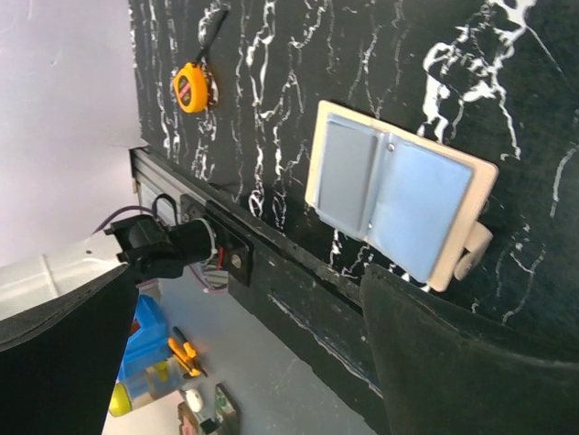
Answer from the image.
The surface at x=313, y=380 is farther from the camera than the surface at x=313, y=144 by 0.097 metres.
The estimated depth of the surface at x=422, y=123 from the camera is 0.296 metres.
Seen from the camera, the surface at x=194, y=318 lies at a depth of 0.749 metres.
